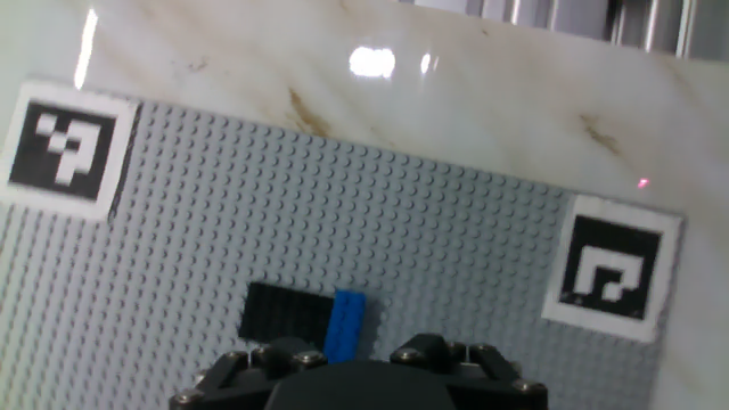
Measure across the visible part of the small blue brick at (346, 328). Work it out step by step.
Physical size ≈ 1.6 cm
Edges: (329, 324), (359, 331)
Size in the image = sqrt((359 - 329)^2 + (331 - 324)^2) = 31 px
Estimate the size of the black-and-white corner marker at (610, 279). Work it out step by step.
Physical size ≈ 7.2 cm
Edges: (598, 331), (628, 206)
Size in the image = sqrt((628 - 598)^2 + (331 - 206)^2) = 129 px
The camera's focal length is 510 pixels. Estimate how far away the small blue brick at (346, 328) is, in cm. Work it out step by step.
Depth = focal length * physical size / size in the image = 510 * 1.6 / 31 = 26.3 cm
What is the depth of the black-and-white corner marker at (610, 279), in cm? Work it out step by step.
Depth = focal length * physical size / size in the image = 510 * 7.2 / 129 = 28.5 cm
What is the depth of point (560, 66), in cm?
29.6
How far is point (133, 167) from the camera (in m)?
0.286
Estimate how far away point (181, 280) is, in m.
0.282
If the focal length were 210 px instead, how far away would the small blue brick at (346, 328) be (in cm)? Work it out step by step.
Depth = focal length * physical size / size in the image = 210 * 1.6 / 31 = 10.8 cm
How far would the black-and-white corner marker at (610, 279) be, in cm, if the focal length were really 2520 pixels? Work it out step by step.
Depth = focal length * physical size / size in the image = 2520 * 7.2 / 129 = 140.7 cm
